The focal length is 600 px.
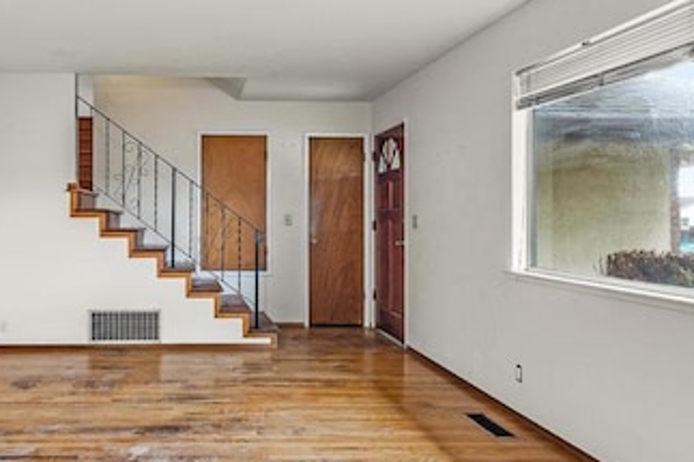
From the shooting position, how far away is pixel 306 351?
5.51 metres

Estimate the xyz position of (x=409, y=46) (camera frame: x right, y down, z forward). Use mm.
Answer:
(420, -1383, 4638)

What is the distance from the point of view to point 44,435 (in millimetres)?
3091

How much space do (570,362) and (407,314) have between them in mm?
2425

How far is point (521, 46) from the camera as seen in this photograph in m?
3.89

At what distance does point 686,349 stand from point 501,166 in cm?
169

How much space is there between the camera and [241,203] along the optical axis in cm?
655

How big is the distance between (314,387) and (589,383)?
1.79 meters

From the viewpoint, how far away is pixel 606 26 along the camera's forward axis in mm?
3168

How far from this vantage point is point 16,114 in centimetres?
492

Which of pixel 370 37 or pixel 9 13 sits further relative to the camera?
pixel 370 37

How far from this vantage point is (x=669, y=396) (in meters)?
2.86

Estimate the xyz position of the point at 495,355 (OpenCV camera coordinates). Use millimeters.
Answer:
(912, 809, 4280)

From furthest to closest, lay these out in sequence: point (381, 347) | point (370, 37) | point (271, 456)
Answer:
point (381, 347) > point (370, 37) > point (271, 456)

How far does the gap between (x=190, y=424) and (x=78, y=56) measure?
9.88 feet

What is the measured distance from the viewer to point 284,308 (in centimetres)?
675

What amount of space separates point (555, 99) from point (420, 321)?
2.46 metres

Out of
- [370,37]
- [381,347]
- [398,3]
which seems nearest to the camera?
[398,3]

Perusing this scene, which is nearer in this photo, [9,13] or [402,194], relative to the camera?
[9,13]

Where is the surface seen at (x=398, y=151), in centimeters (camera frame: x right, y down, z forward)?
(45, -79, 612)

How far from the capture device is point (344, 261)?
22.4 ft

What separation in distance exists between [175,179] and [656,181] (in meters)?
4.44

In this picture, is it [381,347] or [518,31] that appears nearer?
[518,31]
